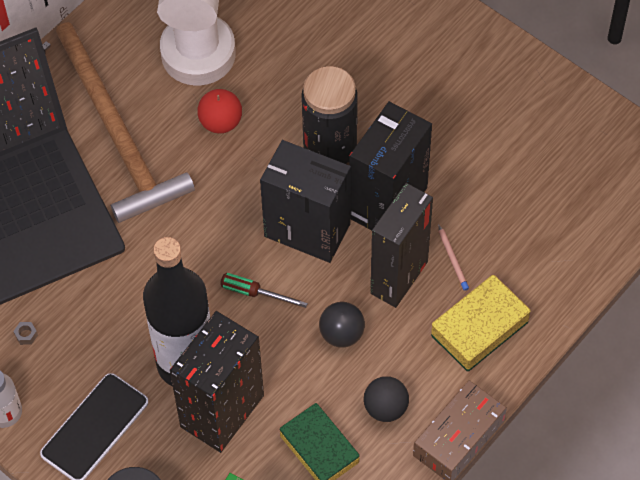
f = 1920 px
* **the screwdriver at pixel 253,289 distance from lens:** 2.47 meters.
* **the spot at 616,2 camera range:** 3.68 meters.
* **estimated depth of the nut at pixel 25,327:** 2.47 meters.
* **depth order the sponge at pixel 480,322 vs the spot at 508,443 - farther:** The spot at 508,443.
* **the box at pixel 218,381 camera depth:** 2.25 meters.
